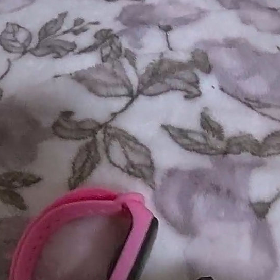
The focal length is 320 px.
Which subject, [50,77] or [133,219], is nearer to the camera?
[133,219]

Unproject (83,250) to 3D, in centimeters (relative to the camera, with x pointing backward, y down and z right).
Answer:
(-12.7, 4.7, -2.3)

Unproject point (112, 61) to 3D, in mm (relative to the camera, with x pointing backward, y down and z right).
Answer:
(-178, -45, -15)

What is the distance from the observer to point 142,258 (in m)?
0.117

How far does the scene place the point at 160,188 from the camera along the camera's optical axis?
14.3cm

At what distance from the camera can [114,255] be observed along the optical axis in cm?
12.6

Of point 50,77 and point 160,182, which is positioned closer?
point 160,182

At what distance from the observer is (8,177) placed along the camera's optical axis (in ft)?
0.488

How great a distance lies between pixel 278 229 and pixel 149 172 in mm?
66

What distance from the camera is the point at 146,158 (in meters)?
0.152

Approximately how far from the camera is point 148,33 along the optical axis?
0.695 feet

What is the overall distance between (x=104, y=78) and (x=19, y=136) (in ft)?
0.186

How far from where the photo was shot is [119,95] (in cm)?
17.5

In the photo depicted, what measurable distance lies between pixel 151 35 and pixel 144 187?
0.115m

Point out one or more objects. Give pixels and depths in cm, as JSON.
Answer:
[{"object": "pink wristband", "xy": [84, 259], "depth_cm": 12.5}]

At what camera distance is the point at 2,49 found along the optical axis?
0.701 ft

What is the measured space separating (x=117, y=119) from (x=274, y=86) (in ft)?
0.314

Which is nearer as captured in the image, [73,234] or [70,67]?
[73,234]
